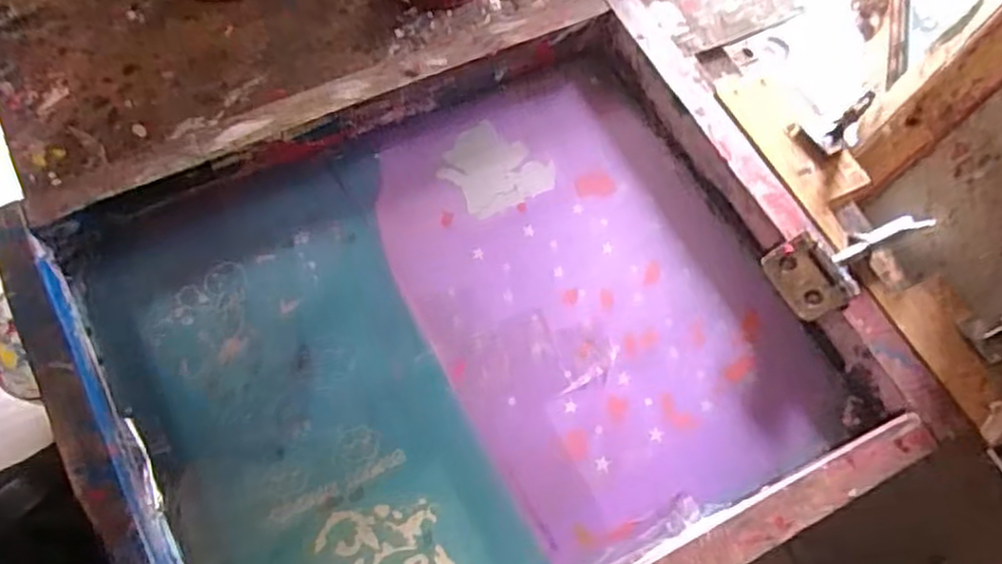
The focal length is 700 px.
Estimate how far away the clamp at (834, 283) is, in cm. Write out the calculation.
Edge pixels: (780, 295), (934, 218)
Real size ≈ 13.0 cm
Apparent size = √((934 − 780)² + (295 − 218)²) = 172 px
Depth = focal length × real size ÷ apparent size = 700 × 13.0 ÷ 172 = 52.9 cm
